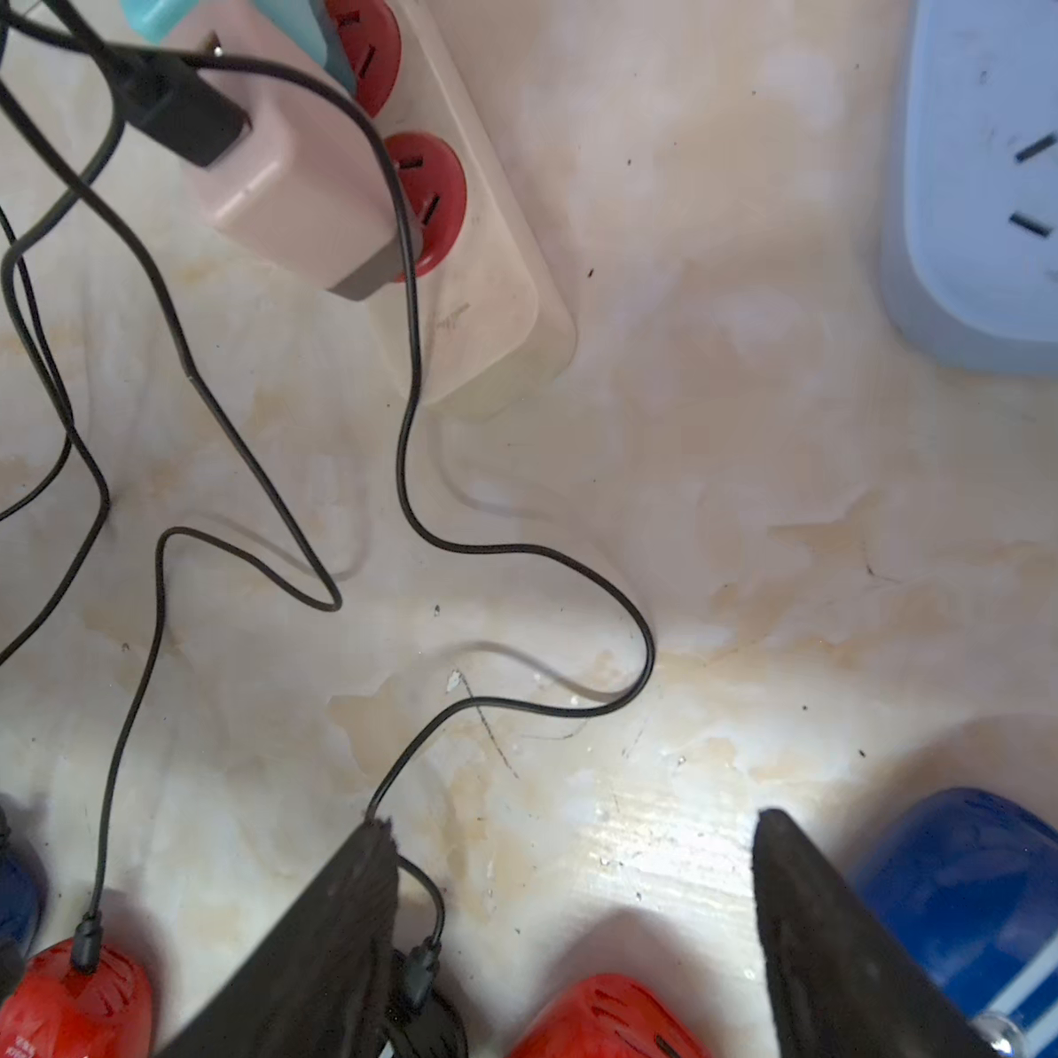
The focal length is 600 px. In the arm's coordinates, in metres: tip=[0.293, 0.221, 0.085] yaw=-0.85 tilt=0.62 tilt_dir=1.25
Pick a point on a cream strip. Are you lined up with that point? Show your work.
Cream strip: at (481, 276)
Spot straight below the gripper: (669, 724)
Error right in the image ~ -0.041 m
Error up in the image ~ 0.111 m
Image right, in the arm's axes = (cos(yaw), sin(yaw)) = (cos(-0.85), sin(-0.85)) = (0.660, -0.751)
Image up, in the arm's axes = (-sin(yaw), cos(yaw)) = (0.751, 0.660)
Move = error right * image right + error up * image up = -0.041 * (0.660, -0.751) + 0.111 * (0.751, 0.660) = (0.056, 0.104) m
New position = tip + move = (0.293, 0.221) + (0.056, 0.104) = (0.349, 0.325) m
Length of the move = sqrt(0.056**2 + 0.104**2) = 0.118 m
Lined up (within 0.02 m)? 0.118 >= 0.02, so no
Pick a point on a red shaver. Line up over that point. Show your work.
Red shaver: at (66, 1014)
Spot straight below the gripper: (669, 724)
Error right in the image ~ -0.202 m
Error up in the image ~ -0.104 m
Image right, in the arm's axes = (cos(yaw), sin(yaw)) = (cos(-0.85), sin(-0.85)) = (0.660, -0.751)
Image up, in the arm's axes = (-sin(yaw), cos(yaw)) = (0.751, 0.660)
Move = error right * image right + error up * image up = -0.202 * (0.660, -0.751) + (-0.104) * (0.751, 0.660) = (-0.211, 0.083) m
New position = tip + move = (0.293, 0.221) + (-0.211, 0.083) = (0.082, 0.304) m
Length of the move = sqrt((-0.211)**2 + 0.083**2) = 0.227 m
Lined up to begin with (within 0.02 m)? 0.227 >= 0.02, so no
